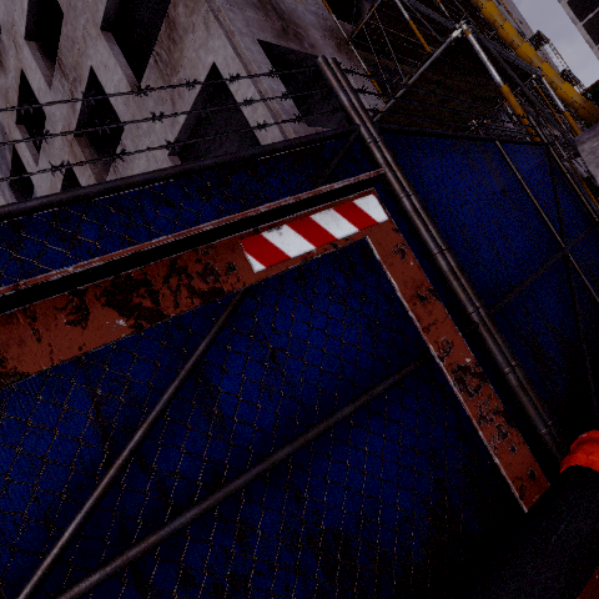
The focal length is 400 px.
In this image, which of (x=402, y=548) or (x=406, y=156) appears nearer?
(x=402, y=548)

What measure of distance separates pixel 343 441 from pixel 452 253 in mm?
1035

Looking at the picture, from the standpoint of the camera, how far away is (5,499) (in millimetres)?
1190

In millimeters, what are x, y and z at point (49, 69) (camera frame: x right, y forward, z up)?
(-8846, 15095, 8208)

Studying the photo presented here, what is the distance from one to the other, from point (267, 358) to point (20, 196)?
2351 centimetres

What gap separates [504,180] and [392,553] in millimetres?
2934

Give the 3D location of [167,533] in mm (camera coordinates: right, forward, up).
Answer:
(-379, 1190, -683)

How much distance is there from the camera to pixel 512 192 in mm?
3169

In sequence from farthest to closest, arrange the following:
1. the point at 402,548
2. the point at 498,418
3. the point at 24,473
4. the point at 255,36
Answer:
the point at 255,36 > the point at 402,548 > the point at 498,418 > the point at 24,473

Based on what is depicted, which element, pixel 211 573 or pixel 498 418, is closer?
pixel 211 573

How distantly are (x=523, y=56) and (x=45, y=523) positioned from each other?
17.2m

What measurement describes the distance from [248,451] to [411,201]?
1329 millimetres

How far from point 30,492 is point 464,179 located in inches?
109

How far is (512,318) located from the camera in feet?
7.07

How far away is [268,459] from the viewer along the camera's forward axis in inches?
52.7

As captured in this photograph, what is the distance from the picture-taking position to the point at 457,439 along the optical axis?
168 centimetres

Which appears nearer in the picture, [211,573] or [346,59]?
[211,573]

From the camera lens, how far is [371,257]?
1853 mm

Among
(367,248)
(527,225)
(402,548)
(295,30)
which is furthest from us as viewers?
(295,30)

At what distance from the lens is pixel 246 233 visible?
129 cm

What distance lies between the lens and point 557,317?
256 cm

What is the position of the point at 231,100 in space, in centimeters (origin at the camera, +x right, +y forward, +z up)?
(-170, 1046, 509)

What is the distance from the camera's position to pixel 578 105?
1251 cm
